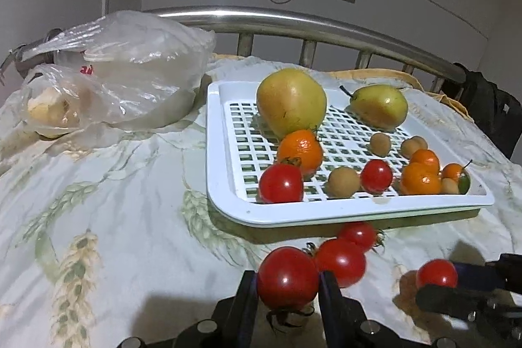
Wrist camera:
For the patterned cloth seen at (x=82, y=217) to get to the red tomato seen at (x=287, y=277), it must be dragged across the image to the right.
The way the white slotted tray seen at (x=224, y=158) must go, vertically in the frame, to land at the red tomato seen at (x=287, y=277) is down.
toward the red tomato seen at (x=287, y=277), the camera-relative depth direction for the white slotted tray seen at (x=224, y=158): closer
